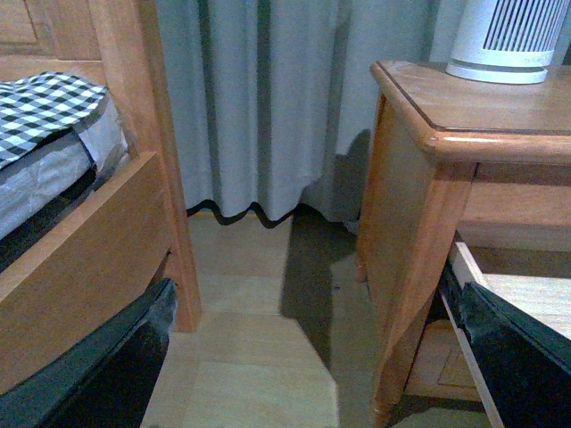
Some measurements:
(1) So how far away from us is the spot at (558, 304) in this picture? Use a full sentence.
Solution: The scene depth at the spot at (558, 304) is 13.7 inches.
(2) So how far away from us is the spot at (452, 152) in this picture? Use a full sentence.
Solution: The scene depth at the spot at (452, 152) is 11.8 inches.
(3) So how far away from us is the spot at (558, 165) in this picture? Use a full sentence.
Solution: The scene depth at the spot at (558, 165) is 12.2 inches.
(4) So how far away from us is the spot at (409, 53) in this picture? Use a full sentence.
Solution: The scene depth at the spot at (409, 53) is 30.9 inches.
(5) So how far away from us is the spot at (403, 43) in this picture? Use a full sentence.
Solution: The scene depth at the spot at (403, 43) is 30.6 inches.
